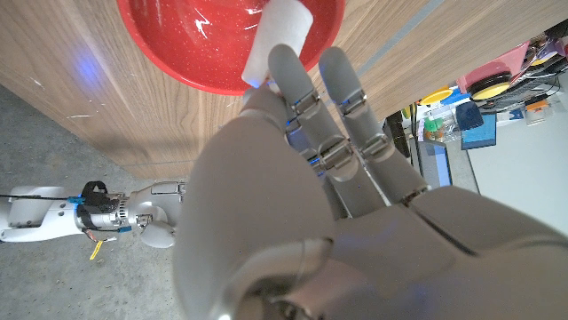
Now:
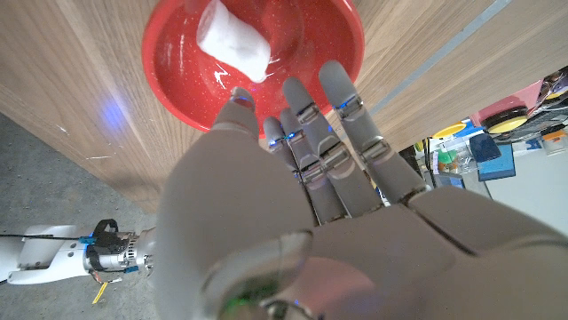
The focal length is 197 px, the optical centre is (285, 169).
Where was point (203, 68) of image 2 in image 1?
[183, 15]
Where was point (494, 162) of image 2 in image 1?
[477, 130]
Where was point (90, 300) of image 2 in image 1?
[87, 259]
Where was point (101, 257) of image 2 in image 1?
[93, 216]
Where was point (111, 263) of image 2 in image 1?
[103, 222]
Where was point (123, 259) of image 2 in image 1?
[115, 218]
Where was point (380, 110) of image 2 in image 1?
[367, 71]
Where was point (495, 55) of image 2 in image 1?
[482, 13]
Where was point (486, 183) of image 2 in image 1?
[468, 152]
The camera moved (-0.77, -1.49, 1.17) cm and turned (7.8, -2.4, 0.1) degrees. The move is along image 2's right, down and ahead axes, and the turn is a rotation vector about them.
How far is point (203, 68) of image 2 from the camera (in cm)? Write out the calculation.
Match in image 1: (183, 15)
Lens distortion: small, but non-square pixels can throw off triangulation
Depth ~ 19.4 cm
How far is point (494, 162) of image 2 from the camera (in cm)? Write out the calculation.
Match in image 1: (477, 130)
Lens distortion: small
Corrected for the turn = (477, 130) rotated by (-7.8, 2.4, -0.1) degrees = (490, 156)
Parallax in y = 156 - 162 = -6 px, too small to triangulate
Depth ~ 128.2 cm
